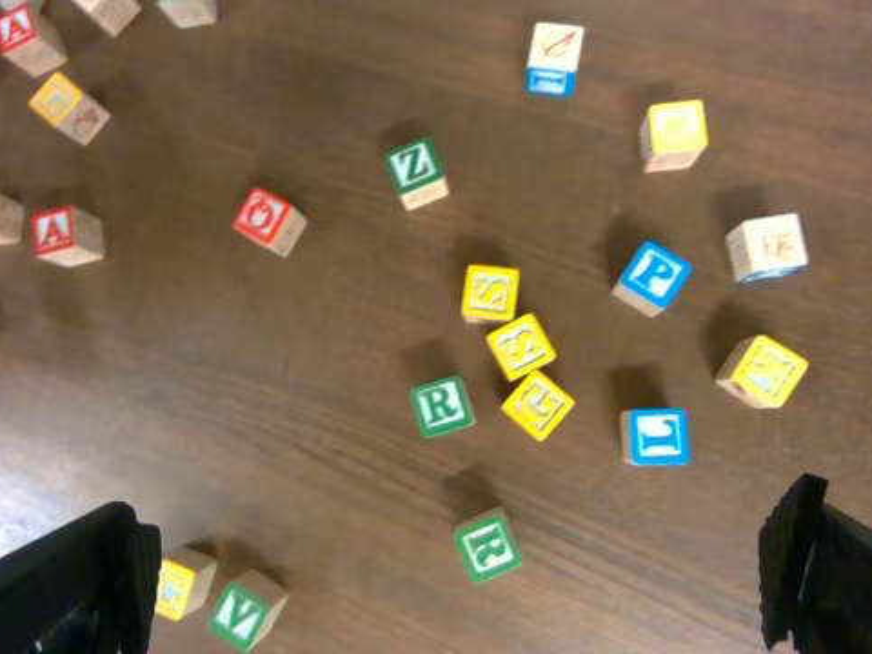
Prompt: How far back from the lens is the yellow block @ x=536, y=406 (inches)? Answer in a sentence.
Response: The distance between the lens and the yellow block @ x=536, y=406 is 13.4 in.

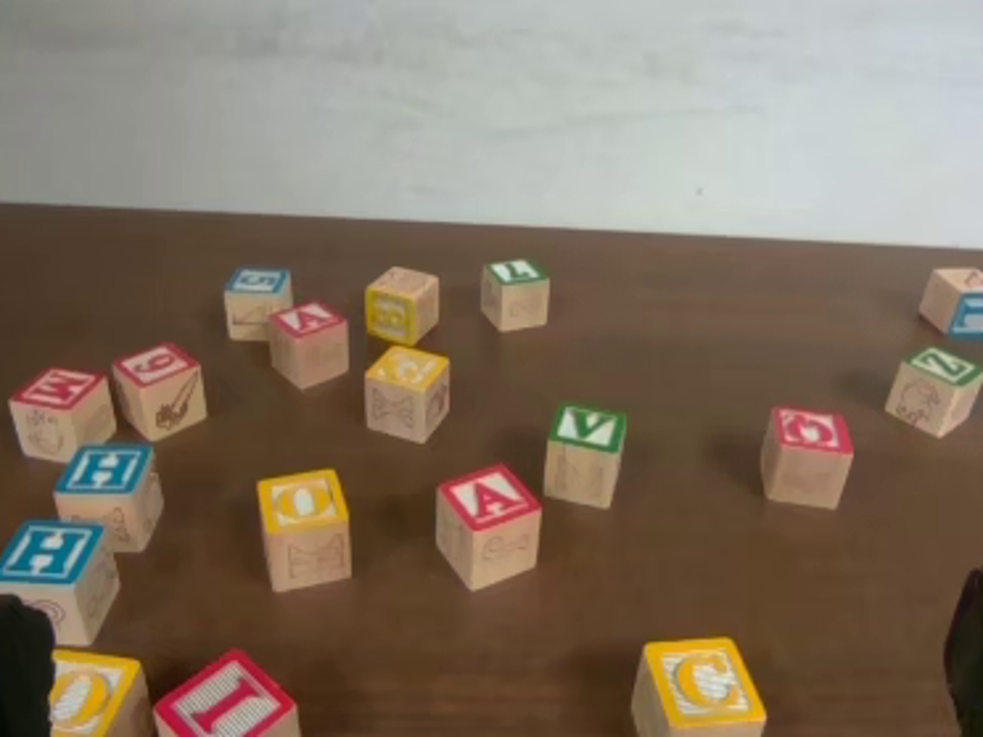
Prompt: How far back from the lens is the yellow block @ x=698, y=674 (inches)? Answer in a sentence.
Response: The distance between the lens and the yellow block @ x=698, y=674 is 10.3 in.

